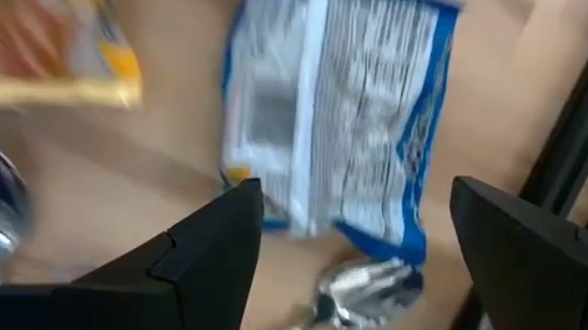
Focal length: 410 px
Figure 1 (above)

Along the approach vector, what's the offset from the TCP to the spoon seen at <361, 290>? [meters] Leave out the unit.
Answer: 0.082
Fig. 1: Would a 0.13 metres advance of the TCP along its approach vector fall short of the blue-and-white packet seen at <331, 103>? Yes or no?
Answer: No
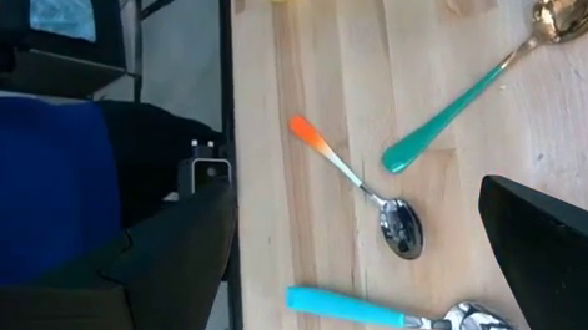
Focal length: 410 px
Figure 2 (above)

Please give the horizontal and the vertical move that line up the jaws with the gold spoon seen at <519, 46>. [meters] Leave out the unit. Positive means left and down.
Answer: [-0.117, -0.014]
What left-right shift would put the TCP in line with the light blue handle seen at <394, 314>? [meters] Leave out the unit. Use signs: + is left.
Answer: -0.037
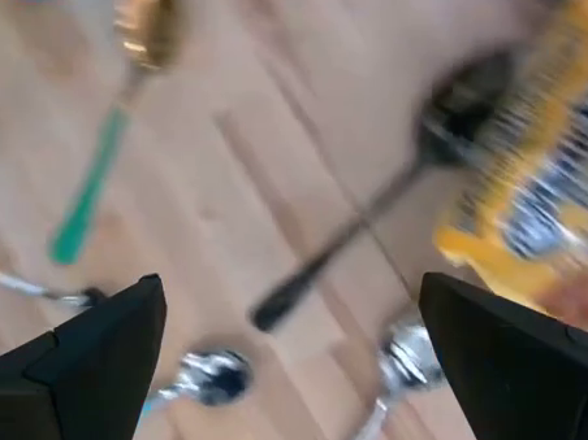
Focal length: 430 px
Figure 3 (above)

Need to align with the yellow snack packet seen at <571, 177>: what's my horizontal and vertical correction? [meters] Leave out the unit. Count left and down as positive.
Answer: [-0.114, -0.015]
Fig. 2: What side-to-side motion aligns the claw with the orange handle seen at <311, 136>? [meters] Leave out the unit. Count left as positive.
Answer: +0.026
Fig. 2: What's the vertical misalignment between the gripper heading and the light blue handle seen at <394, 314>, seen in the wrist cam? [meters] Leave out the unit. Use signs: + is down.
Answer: +0.171
